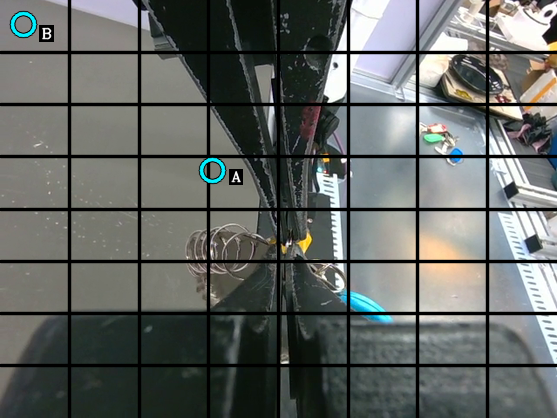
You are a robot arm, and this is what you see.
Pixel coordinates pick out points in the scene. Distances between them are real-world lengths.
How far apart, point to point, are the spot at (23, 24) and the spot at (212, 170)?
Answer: It's about 414 mm.
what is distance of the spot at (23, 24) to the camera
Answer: The camera is 570 mm from the spot at (23, 24).
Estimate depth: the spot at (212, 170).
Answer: It's roughly 519 mm from the lens.
